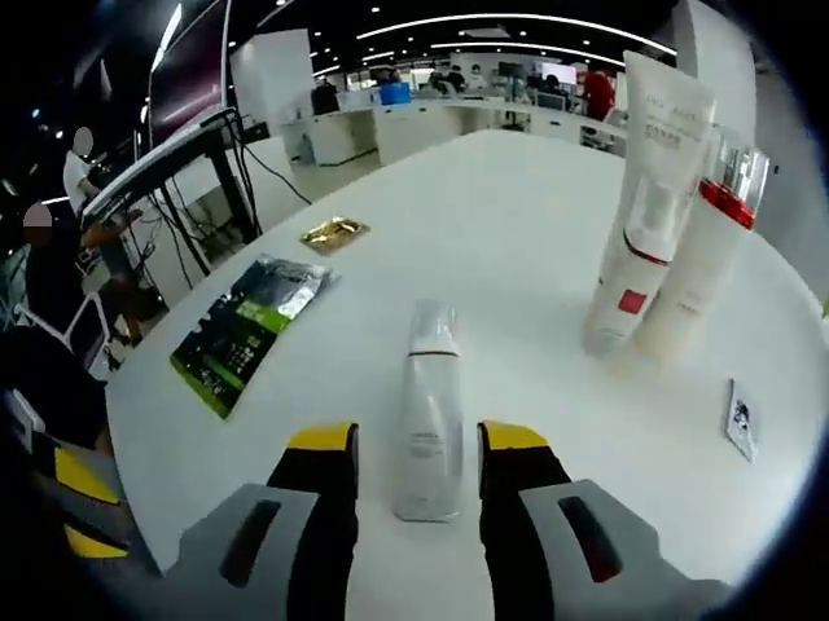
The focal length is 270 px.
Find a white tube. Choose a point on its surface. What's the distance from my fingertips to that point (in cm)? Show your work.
Where the fingertips would meet: pixel (439, 416), depth: about 12.8 cm
White tube: pixel (430, 412), depth: about 11.3 cm
Ahead = object depth - fingertip depth = 11.3 - 12.8 = -1.5 cm
Right of the fingertips: about -0.5 cm
Down from the fingertips: about -0.9 cm
Distance = sqrt(ahead^2 + right^2 + down^2) = sqrt((-1.5)^2 + (-0.5)^2 + (-0.9)^2) = 1.8 cm
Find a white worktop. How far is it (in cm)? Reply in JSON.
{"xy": [518, 246], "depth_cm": 24.3}
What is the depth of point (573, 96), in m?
2.605
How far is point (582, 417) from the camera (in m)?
0.125
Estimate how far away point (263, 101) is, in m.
2.676
